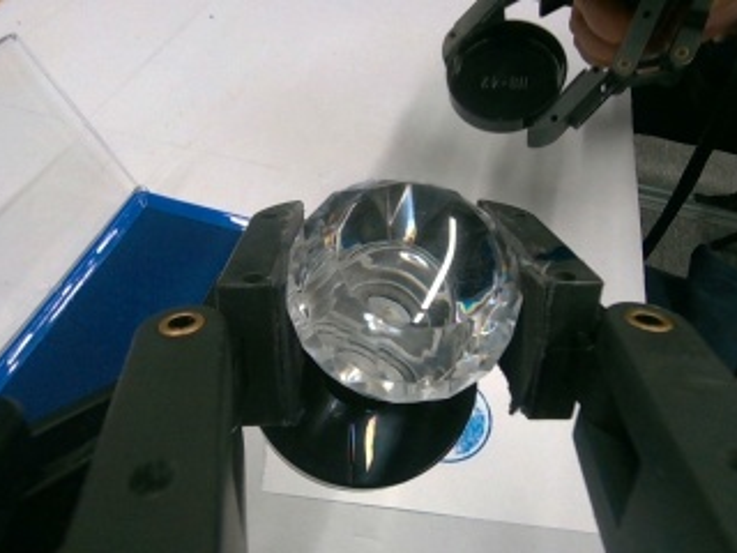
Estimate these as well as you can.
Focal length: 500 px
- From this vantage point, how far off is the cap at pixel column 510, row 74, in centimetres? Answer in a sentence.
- From where the picture was taken, the cap at pixel column 510, row 74 is about 22.9 centimetres away.
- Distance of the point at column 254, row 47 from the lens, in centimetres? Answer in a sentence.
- Measured from the camera, the point at column 254, row 47 is 37.9 centimetres away.
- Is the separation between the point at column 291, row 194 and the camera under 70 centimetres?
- Yes
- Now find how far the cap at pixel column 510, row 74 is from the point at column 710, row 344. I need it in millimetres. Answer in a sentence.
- Taking depth into account, the point at column 710, row 344 and the cap at pixel column 510, row 74 are 201 millimetres apart.
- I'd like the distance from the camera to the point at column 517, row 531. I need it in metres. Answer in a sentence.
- The range from the camera to the point at column 517, row 531 is 0.190 metres.
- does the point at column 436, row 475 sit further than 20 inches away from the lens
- No
